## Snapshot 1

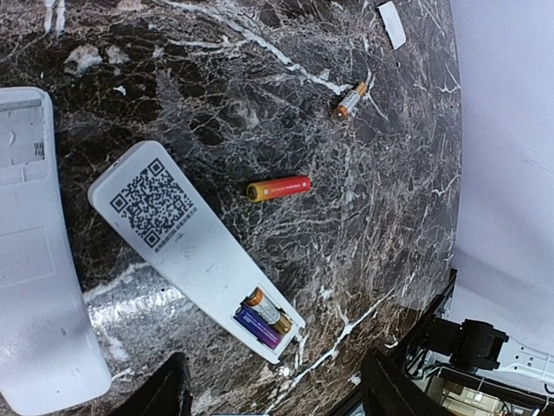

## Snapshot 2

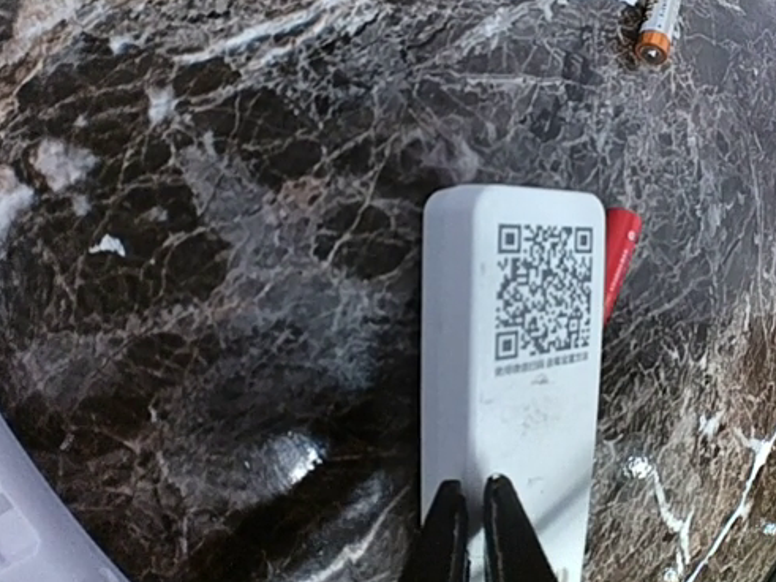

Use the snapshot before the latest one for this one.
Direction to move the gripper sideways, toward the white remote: left.
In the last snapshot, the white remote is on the right.
